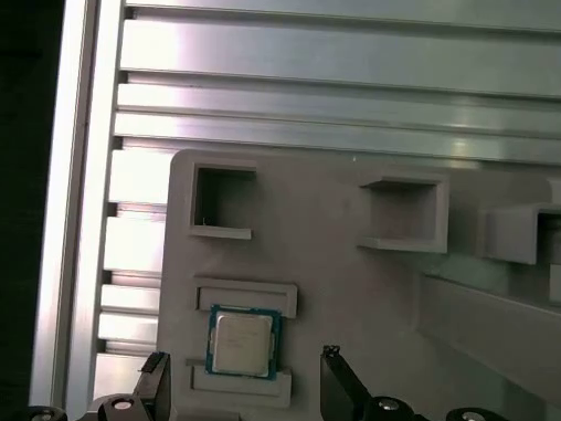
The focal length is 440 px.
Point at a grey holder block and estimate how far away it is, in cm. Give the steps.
Location: (244, 294)
Opposite edges: (197, 293), (296, 301)
Size in the image = sqrt((296 - 197)^2 + (301 - 293)^2) = 99 px
Actual size ≈ 5.4 cm
Distance = focal length * actual size / size in the image = 440 * 5.4 / 99 = 24.0 cm
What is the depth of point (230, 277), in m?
0.247
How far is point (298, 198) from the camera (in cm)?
24.9
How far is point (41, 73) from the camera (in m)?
1.138
